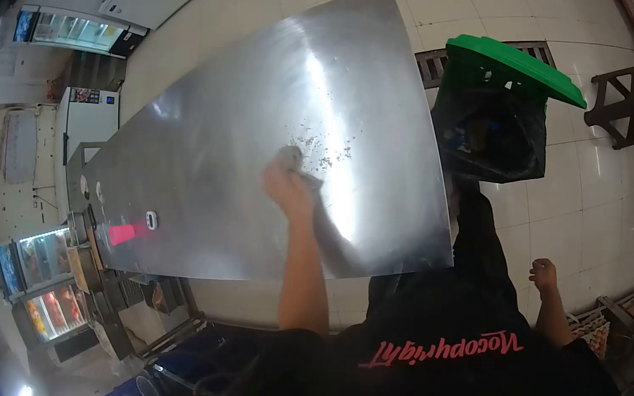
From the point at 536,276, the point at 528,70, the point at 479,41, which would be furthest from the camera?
the point at 536,276

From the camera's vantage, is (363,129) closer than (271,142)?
Yes

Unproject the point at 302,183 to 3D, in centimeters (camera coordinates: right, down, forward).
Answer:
(-3.1, -3.0, 55.3)

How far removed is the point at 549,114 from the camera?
0.96 m

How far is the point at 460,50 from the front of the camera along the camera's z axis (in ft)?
2.13

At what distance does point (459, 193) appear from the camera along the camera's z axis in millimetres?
1110

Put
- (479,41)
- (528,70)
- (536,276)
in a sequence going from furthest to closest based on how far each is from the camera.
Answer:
(536,276) → (479,41) → (528,70)

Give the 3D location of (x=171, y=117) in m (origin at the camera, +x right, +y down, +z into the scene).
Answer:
(-0.484, -0.260, 0.726)

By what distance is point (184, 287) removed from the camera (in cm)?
201.0

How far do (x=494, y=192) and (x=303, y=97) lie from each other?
1206mm

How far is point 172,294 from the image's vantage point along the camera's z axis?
1895 mm

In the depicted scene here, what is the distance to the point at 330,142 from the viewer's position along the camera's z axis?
54.4cm

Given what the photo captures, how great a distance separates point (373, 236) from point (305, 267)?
0.520ft

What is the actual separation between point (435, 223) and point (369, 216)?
0.447 feet

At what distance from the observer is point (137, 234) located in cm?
92.8

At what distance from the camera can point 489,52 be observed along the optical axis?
391 mm

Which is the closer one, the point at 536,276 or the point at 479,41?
the point at 479,41

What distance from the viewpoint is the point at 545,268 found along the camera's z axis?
0.46m

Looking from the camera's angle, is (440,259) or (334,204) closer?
(440,259)

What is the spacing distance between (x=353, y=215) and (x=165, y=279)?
2.11m

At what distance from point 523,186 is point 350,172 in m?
1.14

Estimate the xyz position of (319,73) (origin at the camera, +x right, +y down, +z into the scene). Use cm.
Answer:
(0.0, -28.3, 54.5)

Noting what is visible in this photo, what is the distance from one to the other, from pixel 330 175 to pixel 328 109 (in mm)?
145
